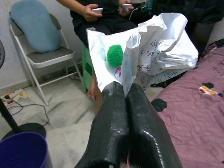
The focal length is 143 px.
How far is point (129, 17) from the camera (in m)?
1.007
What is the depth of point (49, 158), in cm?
64.0
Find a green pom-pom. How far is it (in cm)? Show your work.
Position in the image: (115, 55)
Endpoints: (115, 44), (115, 67)
Size in the image = 67 − 44 = 23 px
Actual size ≈ 1.9 cm
Distance from the camera = focal length × actual size / size in the image = 143 × 1.9 / 23 = 11.8 cm
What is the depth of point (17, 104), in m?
1.250
